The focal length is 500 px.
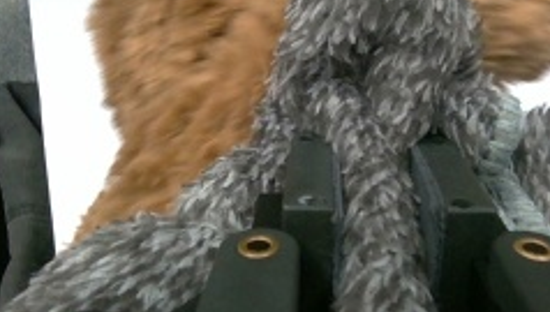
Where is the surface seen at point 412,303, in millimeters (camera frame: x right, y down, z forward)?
(20, 21, 71)

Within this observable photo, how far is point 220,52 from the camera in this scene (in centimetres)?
15.7

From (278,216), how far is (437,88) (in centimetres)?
3.8

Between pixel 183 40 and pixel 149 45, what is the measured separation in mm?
15

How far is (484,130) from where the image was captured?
92 millimetres

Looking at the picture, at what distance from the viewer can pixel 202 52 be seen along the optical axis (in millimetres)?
163

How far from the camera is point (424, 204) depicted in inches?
3.18

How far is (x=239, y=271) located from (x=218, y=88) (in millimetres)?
94

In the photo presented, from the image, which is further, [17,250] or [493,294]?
[17,250]

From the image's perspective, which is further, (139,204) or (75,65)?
(75,65)

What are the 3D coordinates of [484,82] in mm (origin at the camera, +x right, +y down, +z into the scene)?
(42, -15, 97)

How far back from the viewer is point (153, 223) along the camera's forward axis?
0.297 feet

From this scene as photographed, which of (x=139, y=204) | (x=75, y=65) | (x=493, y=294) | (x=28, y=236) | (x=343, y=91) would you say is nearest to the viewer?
(x=493, y=294)

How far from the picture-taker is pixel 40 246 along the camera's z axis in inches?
12.54

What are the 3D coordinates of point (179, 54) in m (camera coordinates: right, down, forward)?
(-0.031, -0.033, 0.165)

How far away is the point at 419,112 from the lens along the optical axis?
9.1 centimetres

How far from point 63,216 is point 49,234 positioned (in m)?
0.094

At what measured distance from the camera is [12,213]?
12.92 inches

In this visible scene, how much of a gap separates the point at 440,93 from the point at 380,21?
0.018m

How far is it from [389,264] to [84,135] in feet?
0.729

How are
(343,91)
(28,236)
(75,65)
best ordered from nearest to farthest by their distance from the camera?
1. (343,91)
2. (75,65)
3. (28,236)

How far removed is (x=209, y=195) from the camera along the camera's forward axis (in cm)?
9.5

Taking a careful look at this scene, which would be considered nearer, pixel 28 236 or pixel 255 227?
pixel 255 227
